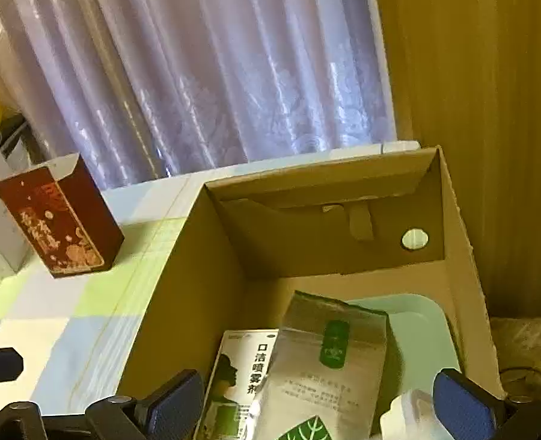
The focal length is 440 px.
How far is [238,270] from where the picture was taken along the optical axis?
457mm

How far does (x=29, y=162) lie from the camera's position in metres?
1.63

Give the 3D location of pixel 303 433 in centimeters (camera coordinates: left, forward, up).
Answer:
(-1.9, 26.4, -13.5)

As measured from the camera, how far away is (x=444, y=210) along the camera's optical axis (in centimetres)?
37.0

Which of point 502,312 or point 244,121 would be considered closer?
point 502,312

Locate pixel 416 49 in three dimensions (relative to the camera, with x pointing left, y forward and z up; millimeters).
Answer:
(-186, 541, 228)

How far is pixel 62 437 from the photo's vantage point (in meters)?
0.08

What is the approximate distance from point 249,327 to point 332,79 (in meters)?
1.20

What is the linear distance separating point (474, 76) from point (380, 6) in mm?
160

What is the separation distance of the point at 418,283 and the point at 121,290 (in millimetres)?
354

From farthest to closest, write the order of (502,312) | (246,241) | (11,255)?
(502,312)
(11,255)
(246,241)

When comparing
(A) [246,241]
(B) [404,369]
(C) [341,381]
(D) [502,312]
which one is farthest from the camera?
(D) [502,312]

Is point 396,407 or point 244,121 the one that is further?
point 244,121

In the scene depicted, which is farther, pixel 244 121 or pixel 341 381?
pixel 244 121

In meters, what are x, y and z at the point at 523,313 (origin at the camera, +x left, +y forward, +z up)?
(-0.522, 0.809, -0.184)

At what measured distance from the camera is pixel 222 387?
341 mm

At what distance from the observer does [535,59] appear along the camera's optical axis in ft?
1.67

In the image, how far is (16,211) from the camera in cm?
52.7

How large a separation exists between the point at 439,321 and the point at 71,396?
379 mm

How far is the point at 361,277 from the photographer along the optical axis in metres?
0.44

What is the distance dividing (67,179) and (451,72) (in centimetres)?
51.2

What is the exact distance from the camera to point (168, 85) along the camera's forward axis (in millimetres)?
1543

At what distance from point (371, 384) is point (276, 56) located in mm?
1322
